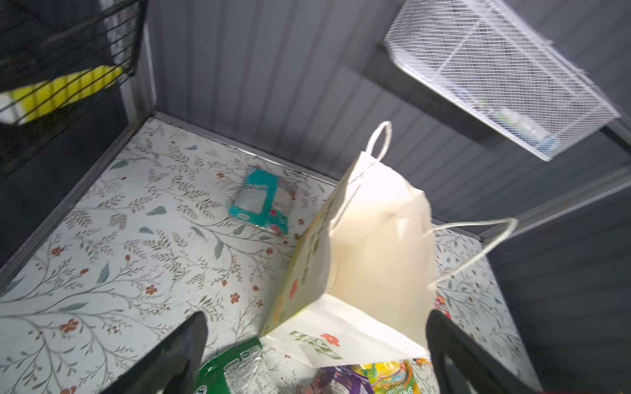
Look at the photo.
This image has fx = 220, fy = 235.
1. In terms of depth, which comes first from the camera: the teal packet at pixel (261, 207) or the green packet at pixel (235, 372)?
green packet
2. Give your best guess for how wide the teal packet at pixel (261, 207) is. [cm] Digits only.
11.4
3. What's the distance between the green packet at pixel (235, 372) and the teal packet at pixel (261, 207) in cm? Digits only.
26.6
